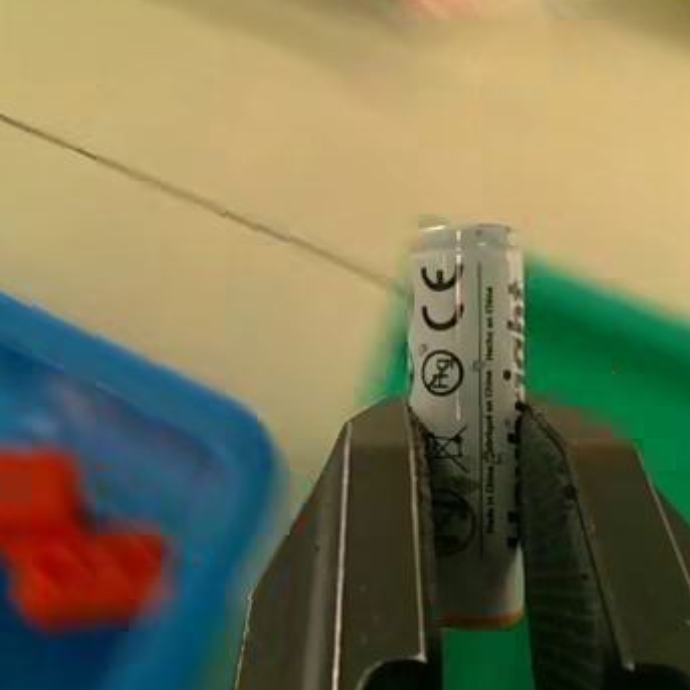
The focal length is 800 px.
Report the depth value at the silvery battery.
A. 1.6 inches B. 3.5 inches
B. 3.5 inches
How long does the silvery battery measure from end to end?
A. 0.9 inches B. 1.7 inches
B. 1.7 inches
The silvery battery: how wide, in inches?
0.4 inches
